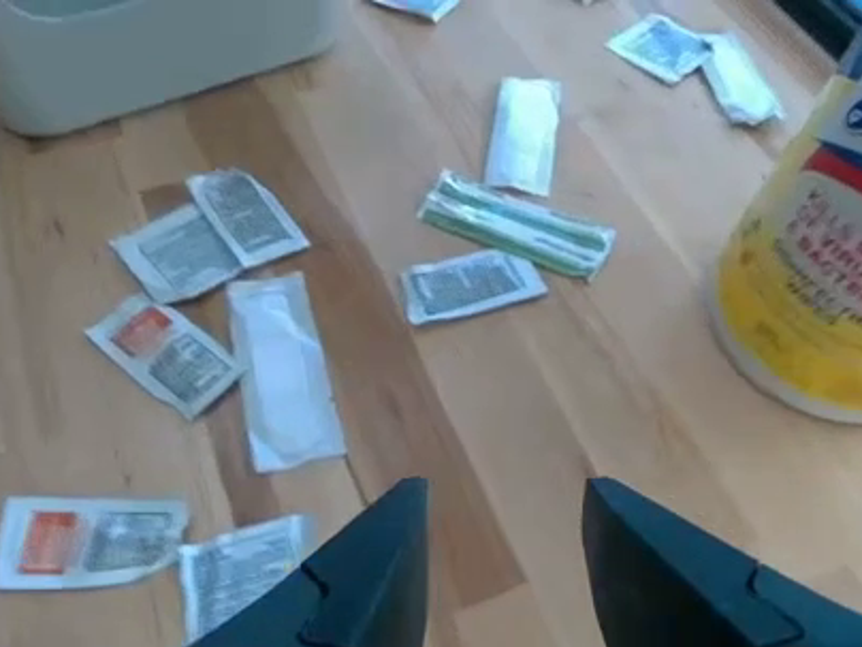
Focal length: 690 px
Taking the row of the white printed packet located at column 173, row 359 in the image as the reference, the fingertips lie below it.
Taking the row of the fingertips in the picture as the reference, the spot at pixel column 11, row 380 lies above it.
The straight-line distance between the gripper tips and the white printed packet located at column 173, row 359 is 0.207 metres.
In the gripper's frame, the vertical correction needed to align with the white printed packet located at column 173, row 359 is 0.032 metres down.
